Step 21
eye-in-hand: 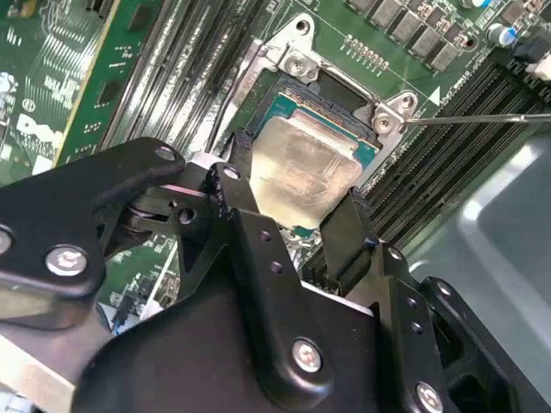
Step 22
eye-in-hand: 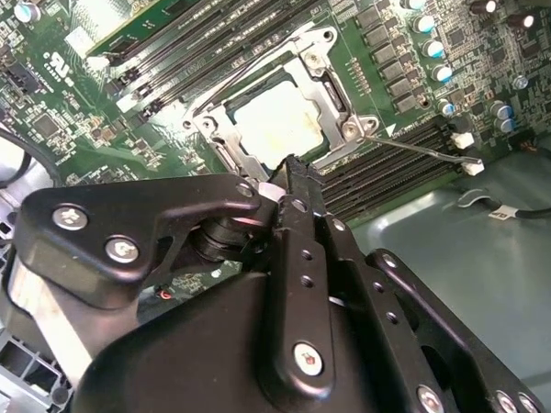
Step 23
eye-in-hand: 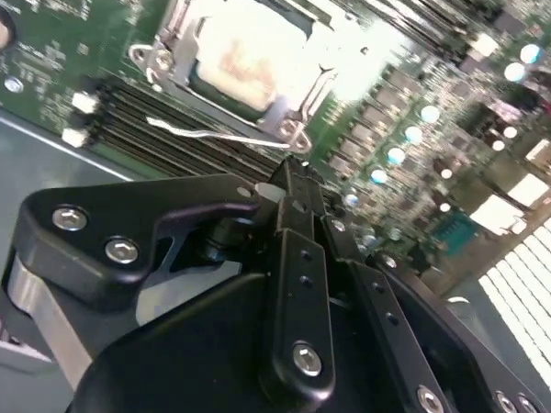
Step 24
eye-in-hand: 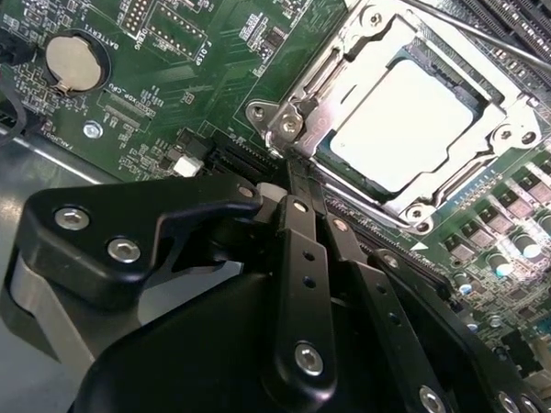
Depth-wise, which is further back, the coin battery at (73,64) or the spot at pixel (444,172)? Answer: The spot at pixel (444,172)
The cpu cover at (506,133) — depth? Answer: 141 mm
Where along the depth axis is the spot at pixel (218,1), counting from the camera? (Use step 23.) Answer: 158 mm
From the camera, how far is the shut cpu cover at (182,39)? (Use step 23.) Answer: 167 mm
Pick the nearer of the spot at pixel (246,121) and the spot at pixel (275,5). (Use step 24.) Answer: The spot at pixel (275,5)
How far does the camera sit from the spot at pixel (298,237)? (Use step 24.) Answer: 98 mm
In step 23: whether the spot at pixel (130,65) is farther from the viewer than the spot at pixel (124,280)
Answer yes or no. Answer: Yes
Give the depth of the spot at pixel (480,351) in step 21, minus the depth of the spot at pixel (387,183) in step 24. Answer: -57 mm
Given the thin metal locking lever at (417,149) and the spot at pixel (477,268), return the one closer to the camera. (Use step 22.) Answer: The spot at pixel (477,268)
